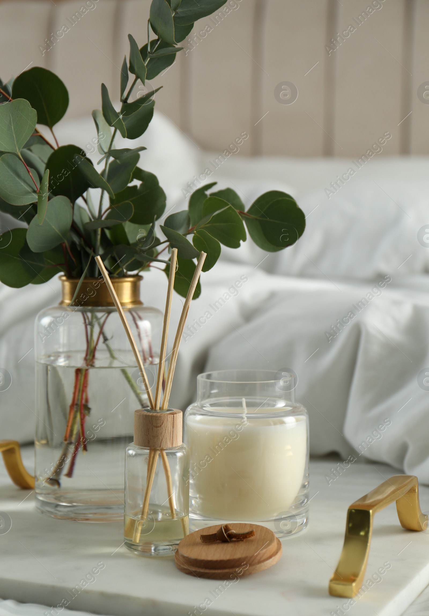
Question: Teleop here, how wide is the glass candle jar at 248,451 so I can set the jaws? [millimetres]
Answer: The glass candle jar at 248,451: about 87 millimetres.

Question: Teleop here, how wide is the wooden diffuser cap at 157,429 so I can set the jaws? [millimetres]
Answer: The wooden diffuser cap at 157,429: about 33 millimetres.

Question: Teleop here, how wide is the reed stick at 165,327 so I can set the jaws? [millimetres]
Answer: The reed stick at 165,327: about 3 millimetres.

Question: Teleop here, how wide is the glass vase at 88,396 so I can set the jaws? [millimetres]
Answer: The glass vase at 88,396: about 88 millimetres.

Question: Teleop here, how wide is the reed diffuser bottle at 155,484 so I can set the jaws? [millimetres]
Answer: The reed diffuser bottle at 155,484: about 45 millimetres.

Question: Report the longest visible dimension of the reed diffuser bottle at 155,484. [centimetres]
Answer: Roughly 10.2 centimetres at its longest.

